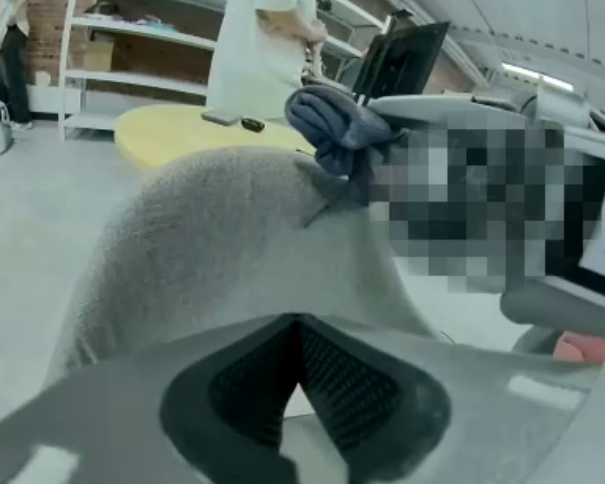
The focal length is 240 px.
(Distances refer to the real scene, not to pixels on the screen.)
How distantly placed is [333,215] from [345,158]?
0.072 meters

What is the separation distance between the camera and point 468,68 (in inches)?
124.75

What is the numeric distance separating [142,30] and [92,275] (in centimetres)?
212.0

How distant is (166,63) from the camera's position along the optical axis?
171.5 centimetres

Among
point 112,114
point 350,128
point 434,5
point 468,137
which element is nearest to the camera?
point 468,137

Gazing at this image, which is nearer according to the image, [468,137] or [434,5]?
[468,137]

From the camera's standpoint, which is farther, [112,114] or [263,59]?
[112,114]

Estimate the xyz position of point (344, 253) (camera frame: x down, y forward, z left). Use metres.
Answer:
(0.012, 0.258, -0.045)

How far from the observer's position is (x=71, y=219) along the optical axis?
892 millimetres

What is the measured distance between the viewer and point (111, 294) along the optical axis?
0.453 ft

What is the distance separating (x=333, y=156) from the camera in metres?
0.174

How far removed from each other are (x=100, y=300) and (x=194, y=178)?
10.8 centimetres

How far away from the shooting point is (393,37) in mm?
1466

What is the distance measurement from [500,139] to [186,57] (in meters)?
2.723

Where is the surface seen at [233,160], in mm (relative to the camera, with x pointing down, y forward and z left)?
(-63, 173, 54)

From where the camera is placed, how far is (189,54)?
5.760ft

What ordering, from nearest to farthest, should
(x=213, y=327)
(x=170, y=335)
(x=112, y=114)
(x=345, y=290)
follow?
(x=170, y=335)
(x=213, y=327)
(x=345, y=290)
(x=112, y=114)

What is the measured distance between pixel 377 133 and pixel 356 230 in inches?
4.74

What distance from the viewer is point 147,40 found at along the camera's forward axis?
1482 mm

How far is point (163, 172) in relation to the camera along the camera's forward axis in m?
0.144

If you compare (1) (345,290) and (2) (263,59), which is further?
(2) (263,59)

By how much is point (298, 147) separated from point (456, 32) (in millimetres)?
4464

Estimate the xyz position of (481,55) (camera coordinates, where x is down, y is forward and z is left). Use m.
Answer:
(-3.216, 2.943, -3.376)
